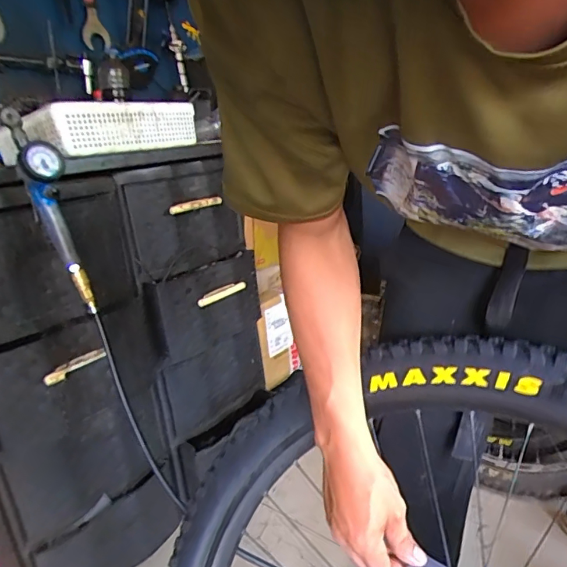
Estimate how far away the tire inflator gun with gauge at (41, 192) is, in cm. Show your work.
Edges: (50, 144), (89, 312)
True span ≈ 26.9 cm
Apparent span = √((89 − 50)² + (312 − 144)²) = 172 px
Focal length ≈ 460 px
Distance from the camera = focal length × true span ÷ apparent span = 460 × 26.9 ÷ 172 = 71.9 cm
